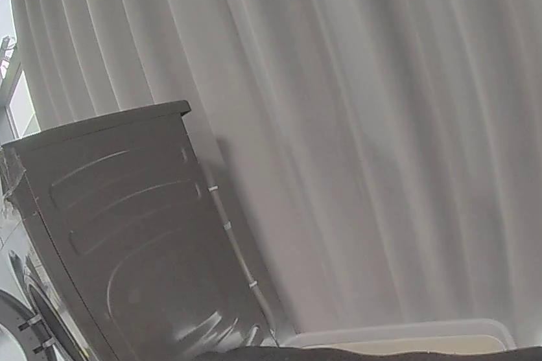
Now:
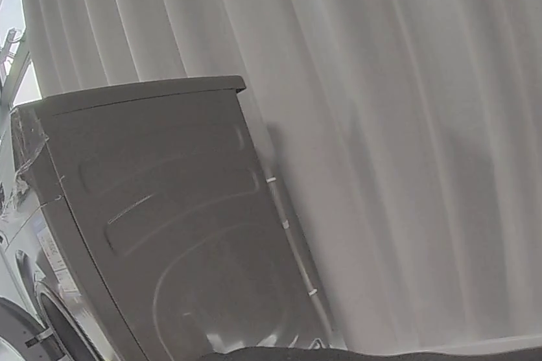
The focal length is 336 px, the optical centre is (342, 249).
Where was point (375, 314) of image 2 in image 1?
[320, 303]
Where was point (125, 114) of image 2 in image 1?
[84, 145]
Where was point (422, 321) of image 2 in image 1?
[357, 311]
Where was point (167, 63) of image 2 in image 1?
[135, 79]
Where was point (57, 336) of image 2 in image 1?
[44, 321]
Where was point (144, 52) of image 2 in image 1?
[116, 68]
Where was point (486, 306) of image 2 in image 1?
[416, 298]
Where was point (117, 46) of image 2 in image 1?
[94, 61]
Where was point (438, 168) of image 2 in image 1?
[365, 173]
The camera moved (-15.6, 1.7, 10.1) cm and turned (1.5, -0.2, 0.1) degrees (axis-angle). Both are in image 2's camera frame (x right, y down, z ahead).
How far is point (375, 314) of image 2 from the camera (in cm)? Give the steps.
Same point in image 1: (320, 303)
Lens distortion: small
With the camera's turn undone = (320, 303) rotated by (-1.5, 0.2, -0.1) degrees = (321, 312)
Parallax in x = 321 - 375 = -54 px
Pixels from centre = 321 - 342 = -21 px
Depth = (focal length * move right - pixels from centre * move ahead) / parallax = (336 * (-15.6) - (-21) * 10.1) / (-54) = (-5241.6 - (-212.1)) / (-54) = -5029.5 / (-54) = 93.1 cm
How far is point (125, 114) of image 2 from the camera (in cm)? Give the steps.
Same point in image 1: (84, 145)
Lens distortion: too large to triangulate
Depth ~ 39.6 cm
